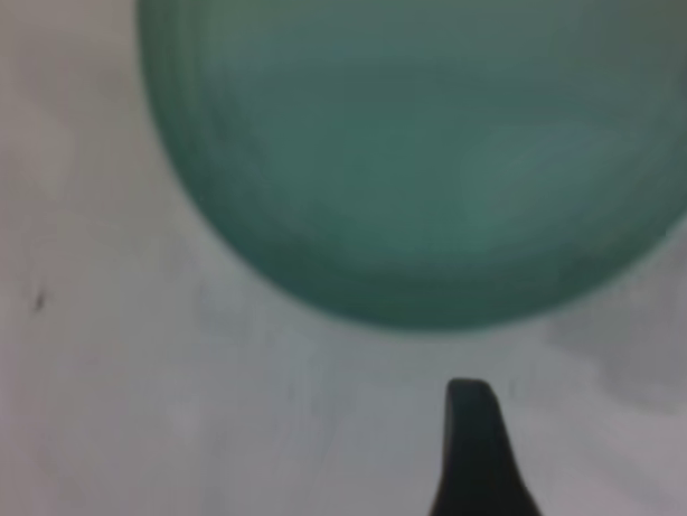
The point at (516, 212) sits 222 millimeters from the camera.
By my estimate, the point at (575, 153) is 212 millimeters from the camera.
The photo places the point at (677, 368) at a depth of 213 millimeters.
